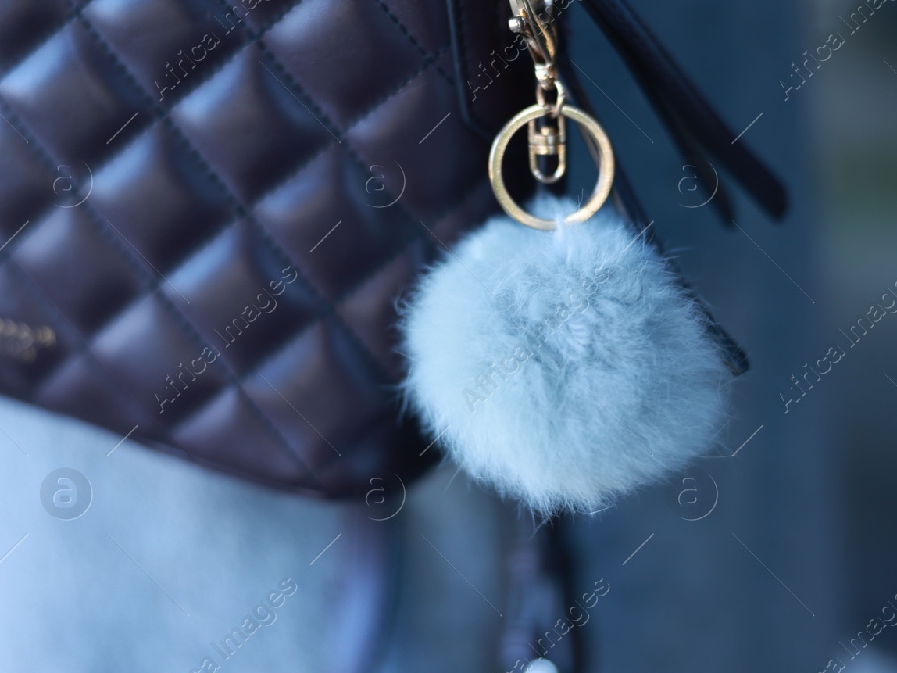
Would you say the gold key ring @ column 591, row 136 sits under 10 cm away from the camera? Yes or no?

No.

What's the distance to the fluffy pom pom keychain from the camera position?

21.1 cm.

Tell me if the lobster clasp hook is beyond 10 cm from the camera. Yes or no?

Yes.

